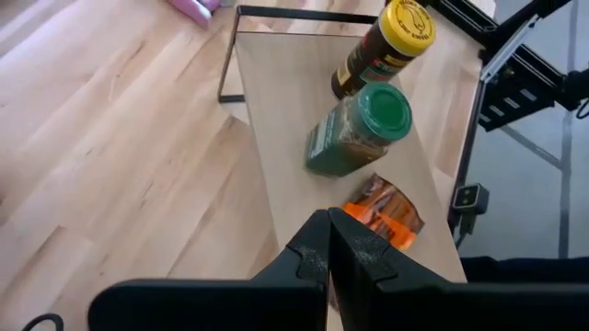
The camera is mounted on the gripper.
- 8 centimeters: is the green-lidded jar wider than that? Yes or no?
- no
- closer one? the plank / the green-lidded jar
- the green-lidded jar
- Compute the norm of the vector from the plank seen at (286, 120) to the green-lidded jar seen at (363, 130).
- 9.8 centimeters
